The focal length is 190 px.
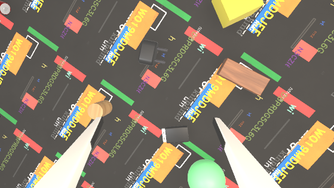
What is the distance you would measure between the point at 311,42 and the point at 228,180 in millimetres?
249

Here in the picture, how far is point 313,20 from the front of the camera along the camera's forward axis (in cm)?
28.8

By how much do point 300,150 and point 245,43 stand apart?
0.617 feet

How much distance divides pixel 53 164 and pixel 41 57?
203 mm

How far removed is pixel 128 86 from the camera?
1.068 feet

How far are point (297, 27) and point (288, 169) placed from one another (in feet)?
0.723

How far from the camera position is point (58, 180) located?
0.320ft

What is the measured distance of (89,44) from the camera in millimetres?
324

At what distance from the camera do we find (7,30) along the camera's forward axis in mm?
335

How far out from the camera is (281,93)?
30.4 cm

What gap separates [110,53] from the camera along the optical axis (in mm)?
322

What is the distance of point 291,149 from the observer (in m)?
0.312

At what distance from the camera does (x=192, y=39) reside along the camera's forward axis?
1.006 ft

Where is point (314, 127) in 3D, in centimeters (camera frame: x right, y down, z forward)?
(22.4, 5.1, 30.5)

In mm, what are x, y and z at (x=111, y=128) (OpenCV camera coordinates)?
(-100, 62, 337)

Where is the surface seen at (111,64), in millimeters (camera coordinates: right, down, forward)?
(-97, -51, 324)

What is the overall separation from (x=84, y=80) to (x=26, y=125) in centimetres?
15.1

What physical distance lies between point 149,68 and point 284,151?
253mm
